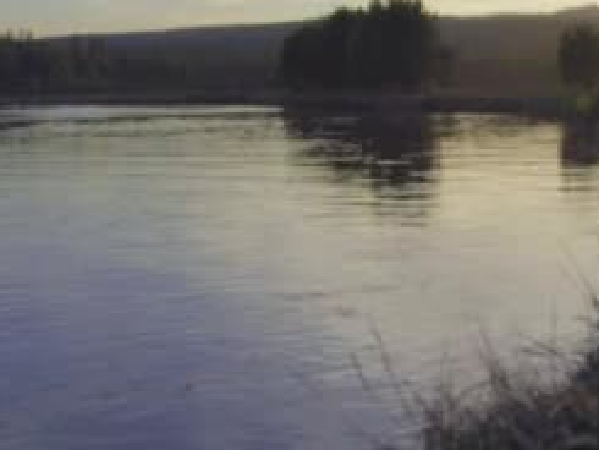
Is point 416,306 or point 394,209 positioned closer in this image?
point 416,306

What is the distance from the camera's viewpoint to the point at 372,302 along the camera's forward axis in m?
21.6

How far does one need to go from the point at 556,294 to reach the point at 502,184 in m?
20.6

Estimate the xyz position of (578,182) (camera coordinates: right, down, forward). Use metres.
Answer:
(9.52, -1.45, 43.15)

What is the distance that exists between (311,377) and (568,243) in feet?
44.6

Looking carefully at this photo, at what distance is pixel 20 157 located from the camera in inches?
2282

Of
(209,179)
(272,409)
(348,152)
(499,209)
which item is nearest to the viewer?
(272,409)

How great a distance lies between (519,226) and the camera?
3175 centimetres

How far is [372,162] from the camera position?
5286 cm

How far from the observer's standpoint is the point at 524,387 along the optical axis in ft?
29.8

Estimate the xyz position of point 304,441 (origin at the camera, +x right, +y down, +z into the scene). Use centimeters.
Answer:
(6, 235, 1409)

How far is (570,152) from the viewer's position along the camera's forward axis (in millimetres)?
57900

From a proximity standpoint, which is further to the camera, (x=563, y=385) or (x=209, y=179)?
(x=209, y=179)

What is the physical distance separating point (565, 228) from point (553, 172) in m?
16.2

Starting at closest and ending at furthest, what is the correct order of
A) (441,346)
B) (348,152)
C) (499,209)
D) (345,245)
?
1. (441,346)
2. (345,245)
3. (499,209)
4. (348,152)

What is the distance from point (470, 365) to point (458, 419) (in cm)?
846

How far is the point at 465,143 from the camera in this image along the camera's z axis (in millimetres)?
65793

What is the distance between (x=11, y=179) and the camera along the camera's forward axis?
4658cm

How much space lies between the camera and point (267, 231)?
31222 millimetres

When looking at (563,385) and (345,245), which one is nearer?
(563,385)

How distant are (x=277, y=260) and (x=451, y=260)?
3.57 m

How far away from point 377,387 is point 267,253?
11656mm

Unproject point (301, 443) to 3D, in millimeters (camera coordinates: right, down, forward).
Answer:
(37, 2358, 14007)
